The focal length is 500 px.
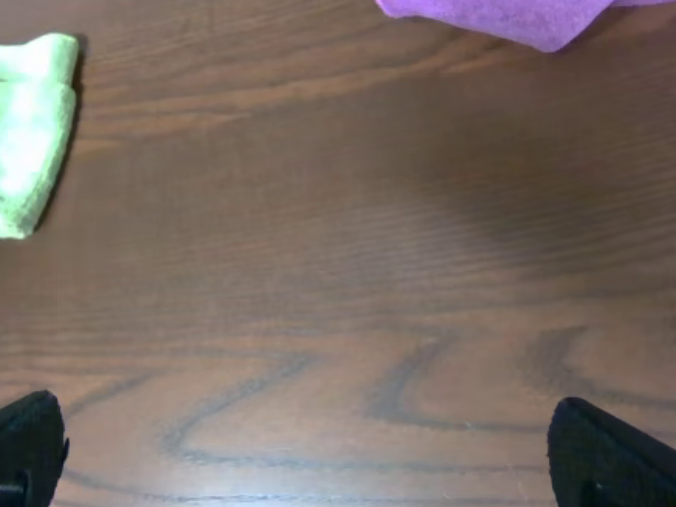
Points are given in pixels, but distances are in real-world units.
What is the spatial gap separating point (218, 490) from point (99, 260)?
0.598 ft

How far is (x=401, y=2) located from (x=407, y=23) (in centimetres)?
5.0

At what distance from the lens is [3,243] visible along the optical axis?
376 millimetres

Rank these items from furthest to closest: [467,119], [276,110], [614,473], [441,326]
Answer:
1. [276,110]
2. [467,119]
3. [441,326]
4. [614,473]

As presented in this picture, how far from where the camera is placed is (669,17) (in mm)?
330

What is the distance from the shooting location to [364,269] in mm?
322

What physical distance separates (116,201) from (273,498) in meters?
0.24

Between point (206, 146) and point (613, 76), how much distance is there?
10.82 inches

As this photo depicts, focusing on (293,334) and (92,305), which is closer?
(293,334)

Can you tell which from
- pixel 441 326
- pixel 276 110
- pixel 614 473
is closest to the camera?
pixel 614 473

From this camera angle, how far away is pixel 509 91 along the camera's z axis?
33.5 cm

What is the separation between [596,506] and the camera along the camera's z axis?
85 mm

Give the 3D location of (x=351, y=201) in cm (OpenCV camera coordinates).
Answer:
(0.9, -3.4, 33.5)

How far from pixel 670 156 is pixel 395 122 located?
0.538 ft

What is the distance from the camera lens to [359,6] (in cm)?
37.2

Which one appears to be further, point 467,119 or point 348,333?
point 467,119

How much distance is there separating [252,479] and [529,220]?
0.23 m

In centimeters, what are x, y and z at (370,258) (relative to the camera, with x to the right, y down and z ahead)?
(2.0, 0.3, 32.3)

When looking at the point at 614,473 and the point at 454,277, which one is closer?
the point at 614,473

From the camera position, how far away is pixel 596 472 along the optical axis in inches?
3.24

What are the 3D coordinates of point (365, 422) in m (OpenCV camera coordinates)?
(0.016, 0.100, 0.298)

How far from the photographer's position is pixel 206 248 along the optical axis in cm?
34.5

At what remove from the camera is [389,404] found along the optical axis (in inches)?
11.75
